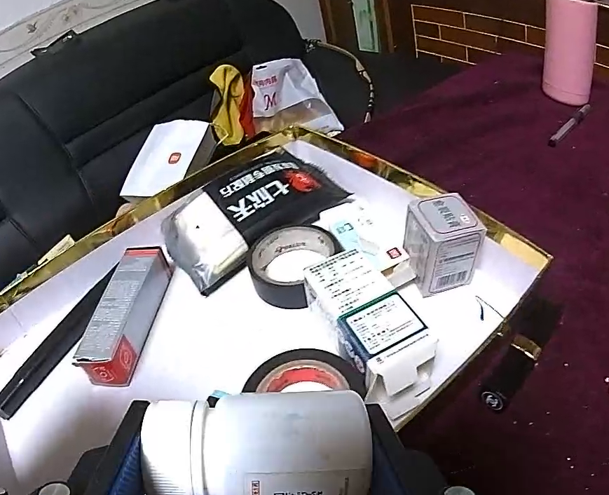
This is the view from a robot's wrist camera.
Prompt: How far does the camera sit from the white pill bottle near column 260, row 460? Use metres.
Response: It's about 0.088m away.

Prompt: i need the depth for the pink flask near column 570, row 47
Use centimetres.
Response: Close to 40.5cm.

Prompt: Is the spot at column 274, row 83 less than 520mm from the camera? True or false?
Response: False

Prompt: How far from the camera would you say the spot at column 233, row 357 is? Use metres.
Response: About 0.232m from the camera.

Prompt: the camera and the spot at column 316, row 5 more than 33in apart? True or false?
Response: True

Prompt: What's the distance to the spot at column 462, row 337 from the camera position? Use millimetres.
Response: Roughly 221mm from the viewpoint.

